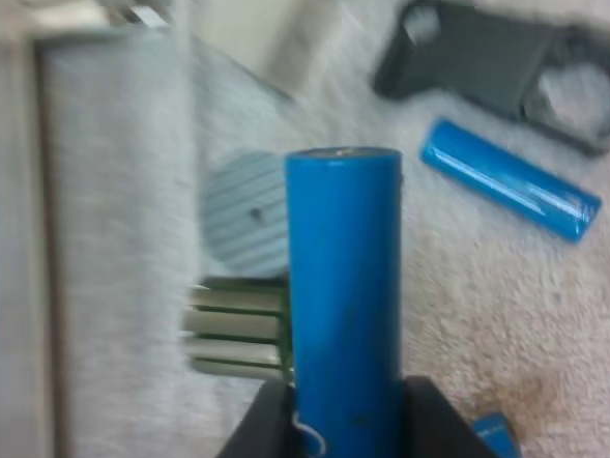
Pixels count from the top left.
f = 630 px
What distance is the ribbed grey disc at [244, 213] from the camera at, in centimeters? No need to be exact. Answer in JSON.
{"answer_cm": 24}
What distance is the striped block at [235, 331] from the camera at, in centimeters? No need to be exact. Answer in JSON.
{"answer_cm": 23}
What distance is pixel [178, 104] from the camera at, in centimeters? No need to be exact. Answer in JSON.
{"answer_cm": 28}
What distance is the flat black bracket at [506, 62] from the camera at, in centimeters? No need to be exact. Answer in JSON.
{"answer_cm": 22}
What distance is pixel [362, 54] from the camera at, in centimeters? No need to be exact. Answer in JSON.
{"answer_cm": 25}
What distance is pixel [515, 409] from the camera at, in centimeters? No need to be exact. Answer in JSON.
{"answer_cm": 23}
